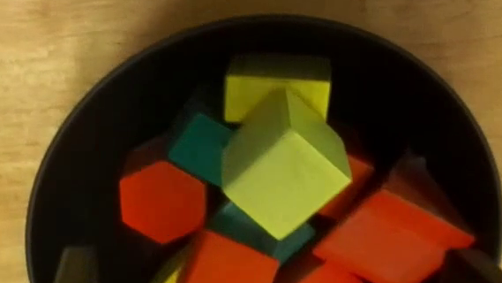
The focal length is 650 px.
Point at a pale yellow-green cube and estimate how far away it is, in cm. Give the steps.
Location: (285, 165)
Edges: (238, 208), (325, 121)
Size in the image = sqrt((325 - 238)^2 + (208 - 121)^2) = 123 px
True size: about 4.3 cm
Distance = focal length * true size / size in the image = 650 * 4.3 / 123 = 22.7 cm
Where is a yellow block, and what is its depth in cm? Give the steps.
Location: (260, 86)
Edges: (223, 89), (329, 85)
Size in the image = sqrt((329 - 223)^2 + (89 - 85)^2) = 106 px
True size: about 3.7 cm
Distance = focal length * true size / size in the image = 650 * 3.7 / 106 = 22.7 cm
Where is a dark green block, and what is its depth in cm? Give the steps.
Location: (200, 148)
Edges: (189, 173), (218, 122)
Size in the image = sqrt((218 - 189)^2 + (173 - 122)^2) = 59 px
True size: about 2.3 cm
Distance = focal length * true size / size in the image = 650 * 2.3 / 59 = 25.3 cm
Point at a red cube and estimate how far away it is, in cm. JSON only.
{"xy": [230, 278], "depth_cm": 25.5}
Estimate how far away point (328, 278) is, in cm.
26.5
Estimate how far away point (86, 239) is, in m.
0.272
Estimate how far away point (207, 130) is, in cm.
24.2
